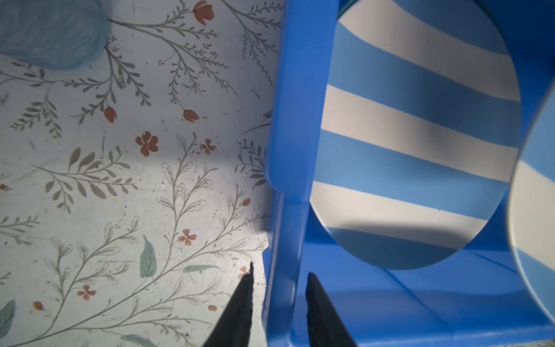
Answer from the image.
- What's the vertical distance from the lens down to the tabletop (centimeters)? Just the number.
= 17.4
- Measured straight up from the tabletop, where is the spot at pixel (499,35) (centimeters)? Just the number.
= 4.7
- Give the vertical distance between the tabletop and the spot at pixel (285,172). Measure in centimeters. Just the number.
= 9.5
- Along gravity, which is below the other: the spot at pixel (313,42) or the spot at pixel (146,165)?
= spot at pixel (146,165)
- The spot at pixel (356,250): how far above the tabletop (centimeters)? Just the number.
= 5.1
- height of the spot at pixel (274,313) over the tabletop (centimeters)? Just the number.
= 9.5
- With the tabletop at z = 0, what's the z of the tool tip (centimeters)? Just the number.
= 8.9
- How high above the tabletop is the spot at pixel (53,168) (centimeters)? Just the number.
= 0.0
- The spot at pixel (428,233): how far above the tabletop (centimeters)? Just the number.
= 4.8
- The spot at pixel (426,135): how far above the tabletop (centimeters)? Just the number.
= 4.4
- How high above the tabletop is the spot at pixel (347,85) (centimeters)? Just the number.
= 4.5
